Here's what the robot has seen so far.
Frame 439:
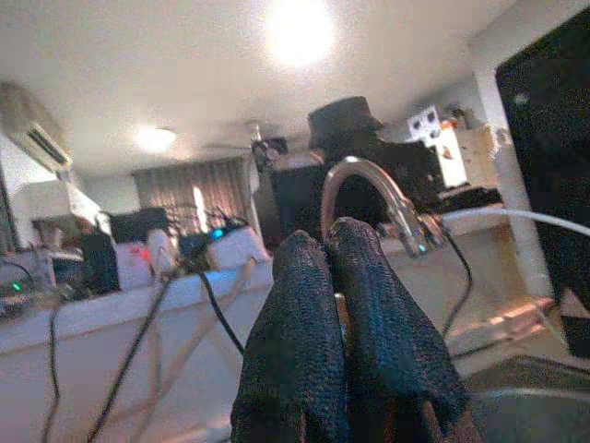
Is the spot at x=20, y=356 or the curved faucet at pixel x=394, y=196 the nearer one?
curved faucet at pixel x=394, y=196

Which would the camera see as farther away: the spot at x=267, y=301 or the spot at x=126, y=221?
spot at x=126, y=221

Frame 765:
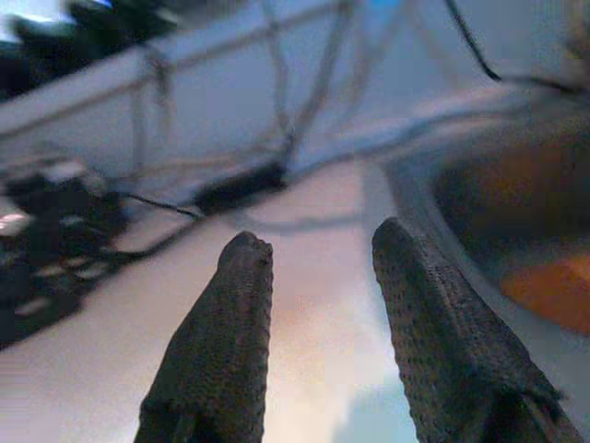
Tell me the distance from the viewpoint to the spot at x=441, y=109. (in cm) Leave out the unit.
48.9

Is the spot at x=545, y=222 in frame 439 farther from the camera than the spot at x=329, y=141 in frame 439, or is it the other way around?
spot at x=329, y=141 in frame 439

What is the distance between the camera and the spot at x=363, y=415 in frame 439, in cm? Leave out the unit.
6.0

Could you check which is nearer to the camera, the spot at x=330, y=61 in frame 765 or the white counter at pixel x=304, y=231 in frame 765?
white counter at pixel x=304, y=231 in frame 765

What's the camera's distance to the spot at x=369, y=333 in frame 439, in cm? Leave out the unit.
6.5

